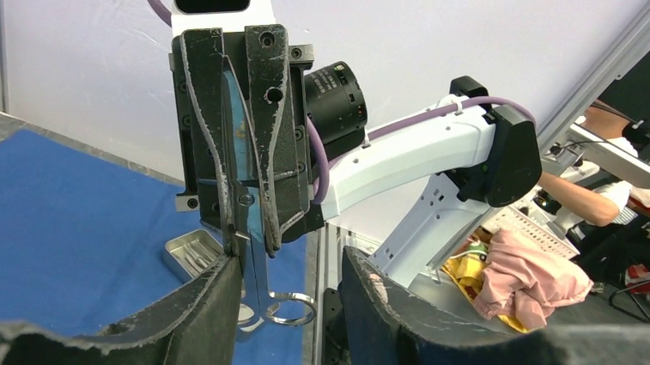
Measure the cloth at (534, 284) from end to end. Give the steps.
True size ≈ 24.7 cm
Edges: (483, 270), (583, 298)
Size in pixels = √((583 - 483)² + (298 - 270)²) = 104 px
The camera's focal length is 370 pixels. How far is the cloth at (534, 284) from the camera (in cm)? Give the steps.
Depth = focal length · true size / size in pixels = 370 · 24.7 / 104 = 87.9 cm
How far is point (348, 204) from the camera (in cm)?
35.5
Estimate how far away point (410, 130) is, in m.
0.355
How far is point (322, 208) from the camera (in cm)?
34.2
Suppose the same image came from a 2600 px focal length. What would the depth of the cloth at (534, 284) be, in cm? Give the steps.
Depth = focal length · true size / size in pixels = 2600 · 24.7 / 104 = 617.5 cm
